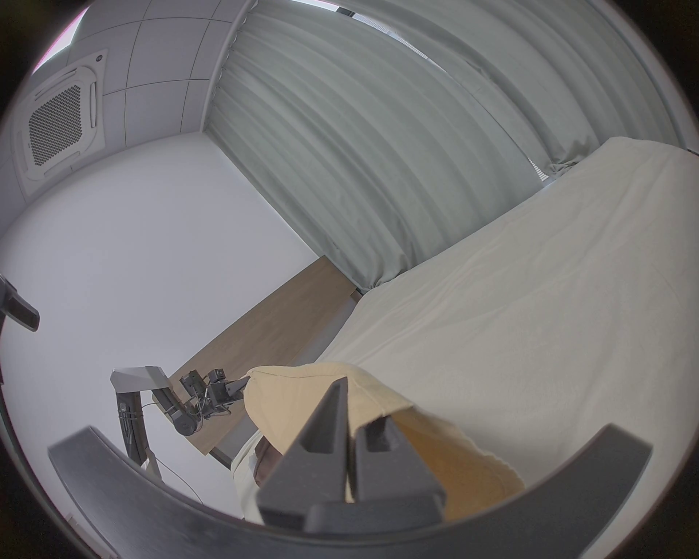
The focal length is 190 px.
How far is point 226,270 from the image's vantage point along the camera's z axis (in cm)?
112.4

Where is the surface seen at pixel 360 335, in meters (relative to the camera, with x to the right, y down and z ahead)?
(0.059, 0.269, 0.900)

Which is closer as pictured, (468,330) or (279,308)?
(468,330)

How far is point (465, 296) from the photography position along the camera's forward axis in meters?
0.545

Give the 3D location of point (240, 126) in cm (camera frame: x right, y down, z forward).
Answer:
(-93.7, -133.0, 120.9)

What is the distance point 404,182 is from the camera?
0.981m

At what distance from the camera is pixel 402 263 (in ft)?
4.125

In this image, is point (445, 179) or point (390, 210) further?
point (390, 210)

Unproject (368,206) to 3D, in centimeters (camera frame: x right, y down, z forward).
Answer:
(12.7, -46.5, 114.2)

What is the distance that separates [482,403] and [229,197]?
188.9 centimetres

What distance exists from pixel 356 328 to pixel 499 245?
79.2 centimetres

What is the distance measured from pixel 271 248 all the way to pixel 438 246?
46.74 inches

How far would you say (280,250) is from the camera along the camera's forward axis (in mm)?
1420

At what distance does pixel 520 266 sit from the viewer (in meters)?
0.429

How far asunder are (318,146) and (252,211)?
769mm

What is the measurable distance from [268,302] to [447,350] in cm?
104.1

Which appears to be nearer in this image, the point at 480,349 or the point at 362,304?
the point at 480,349

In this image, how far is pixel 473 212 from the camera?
0.883m

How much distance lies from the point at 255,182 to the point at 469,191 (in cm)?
164.2

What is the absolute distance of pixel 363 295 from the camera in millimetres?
1581

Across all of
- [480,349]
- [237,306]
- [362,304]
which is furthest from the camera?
[362,304]

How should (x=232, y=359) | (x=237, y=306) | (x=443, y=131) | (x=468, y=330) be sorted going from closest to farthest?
(x=468, y=330), (x=443, y=131), (x=232, y=359), (x=237, y=306)

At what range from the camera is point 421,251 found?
1160 millimetres
